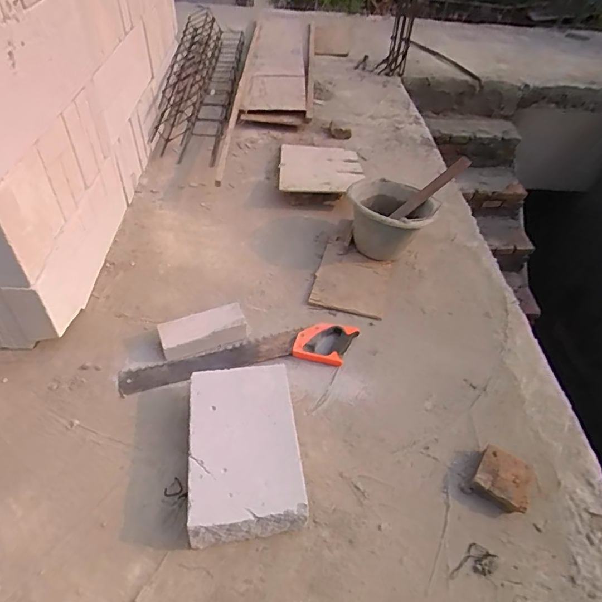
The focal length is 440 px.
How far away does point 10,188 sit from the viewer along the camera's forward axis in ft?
2.698

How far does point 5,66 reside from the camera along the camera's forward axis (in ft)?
2.657

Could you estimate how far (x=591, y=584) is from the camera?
2.447ft

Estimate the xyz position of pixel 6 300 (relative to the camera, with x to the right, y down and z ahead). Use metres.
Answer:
(-0.605, -0.002, 0.903)

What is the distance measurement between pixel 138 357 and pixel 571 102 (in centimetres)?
231.9

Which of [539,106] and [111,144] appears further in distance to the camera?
[539,106]

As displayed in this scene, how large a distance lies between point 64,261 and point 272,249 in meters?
0.580

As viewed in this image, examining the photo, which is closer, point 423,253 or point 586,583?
point 586,583

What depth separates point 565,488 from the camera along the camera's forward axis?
853 millimetres

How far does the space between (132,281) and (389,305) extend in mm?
718

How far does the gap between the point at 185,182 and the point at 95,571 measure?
1216mm

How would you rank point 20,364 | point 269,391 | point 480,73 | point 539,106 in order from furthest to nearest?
point 480,73 → point 539,106 → point 20,364 → point 269,391

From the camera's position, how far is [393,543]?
766 millimetres

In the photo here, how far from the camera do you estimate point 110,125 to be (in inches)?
50.90

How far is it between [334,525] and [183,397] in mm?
410

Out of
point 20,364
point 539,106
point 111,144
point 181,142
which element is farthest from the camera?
point 539,106

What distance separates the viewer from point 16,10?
2.728 ft

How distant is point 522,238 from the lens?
2212 mm

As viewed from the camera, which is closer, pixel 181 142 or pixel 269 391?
pixel 269 391

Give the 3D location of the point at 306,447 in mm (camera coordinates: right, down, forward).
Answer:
(11, 301, 902)

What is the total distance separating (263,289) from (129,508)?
62.9 centimetres

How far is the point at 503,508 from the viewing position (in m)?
0.819

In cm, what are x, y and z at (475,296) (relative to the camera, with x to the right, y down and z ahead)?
(47.8, -1.1, 120.4)
